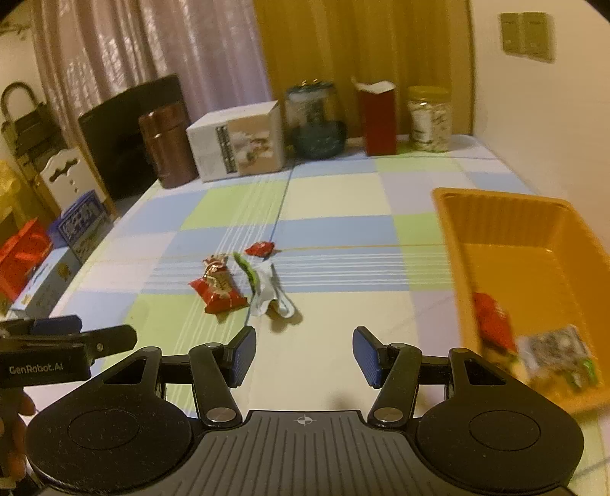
Question: Depth to the spot at pixel (460,73), please.
Answer: About 49.4 centimetres.

Question: For this image, is the spot at pixel (426,472) less than 2 centimetres away from the camera? True or false?
Answer: false

Question: Could you estimate how far the spot at pixel (354,302) is from the camera?
Answer: About 28.8 centimetres from the camera.

Question: Tell me the distance between the camera and the spot at pixel (103,123).
Answer: I'd estimate 69.6 centimetres.

Question: What's the spatial distance between the spot at pixel (98,69) and the spot at pixel (412,252)?
Answer: Just about 199.2 centimetres.

Question: Kindly provide the distance between the spot at pixel (354,302) and the spot at pixel (103,123).
Answer: Roughly 97.3 centimetres.

Question: So how much further back is the spot at pixel (98,69) than the spot at pixel (412,252), then?
Answer: Something like 77.3 centimetres.

